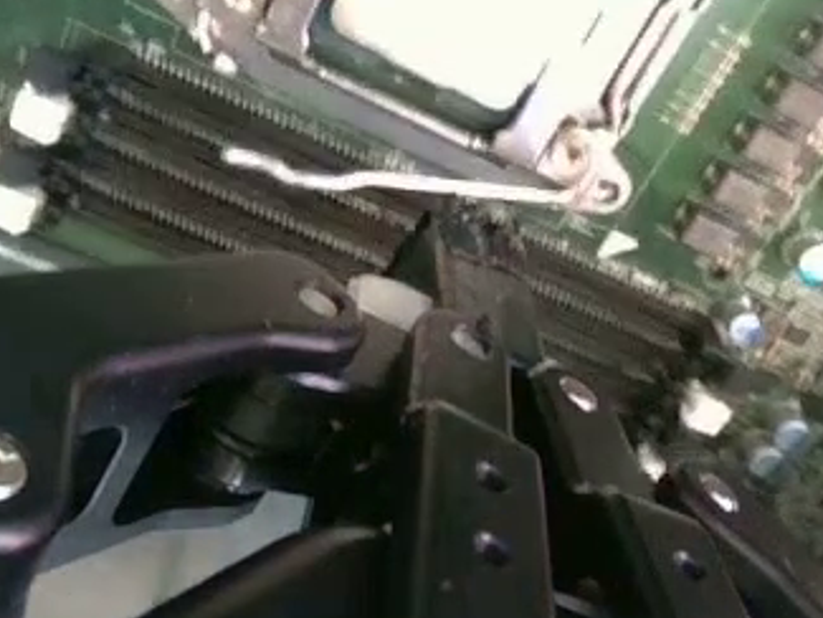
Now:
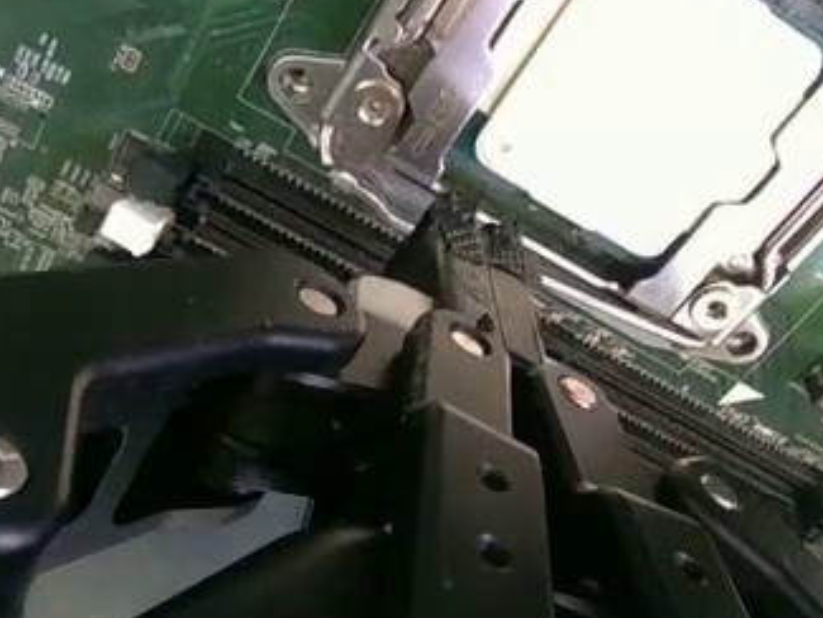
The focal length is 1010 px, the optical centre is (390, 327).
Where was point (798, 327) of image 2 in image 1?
[657, 172]
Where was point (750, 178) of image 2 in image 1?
[580, 28]
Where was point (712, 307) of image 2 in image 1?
[570, 154]
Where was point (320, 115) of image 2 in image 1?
[196, 6]
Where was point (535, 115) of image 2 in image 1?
out of view
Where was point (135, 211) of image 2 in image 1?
[37, 99]
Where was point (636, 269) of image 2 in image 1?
[493, 122]
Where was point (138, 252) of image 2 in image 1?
[46, 142]
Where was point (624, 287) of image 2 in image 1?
[486, 142]
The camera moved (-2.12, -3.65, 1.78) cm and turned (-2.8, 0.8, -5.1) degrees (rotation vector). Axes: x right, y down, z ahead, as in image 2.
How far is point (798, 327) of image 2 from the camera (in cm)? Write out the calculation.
Match in image 1: (657, 172)
Lens distortion: small
With the camera's turn undone = (657, 172) rotated by (2.8, -0.8, 5.1) degrees = (659, 146)
Shift in y = 146 - 327 = -181 px
Pixels from centre = 146 - 327 = -181 px
Depth = (focal length * move down - pixels from centre * move ahead) / shift = (1010 * (-3.65) - (-181) * 1.78) / (-181) = (-3686.5 - (-322.18)) / (-181) = -3364.32 / (-181) = 18.6 cm
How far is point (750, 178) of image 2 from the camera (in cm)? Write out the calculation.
Match in image 1: (580, 28)
Lens distortion: small
With the camera's turn undone = (580, 28) rotated by (2.8, -0.8, 5.1) degrees = (597, -8)
Shift in y = -8 - 178 = -186 px
Pixels from centre = -8 - 327 = -335 px
Depth = (focal length * move down - pixels from centre * move ahead) / shift = (1010 * (-3.65) - (-335) * 1.78) / (-186) = (-3686.5 - (-596.3)) / (-186) = -3090.2 / (-186) = 16.6 cm
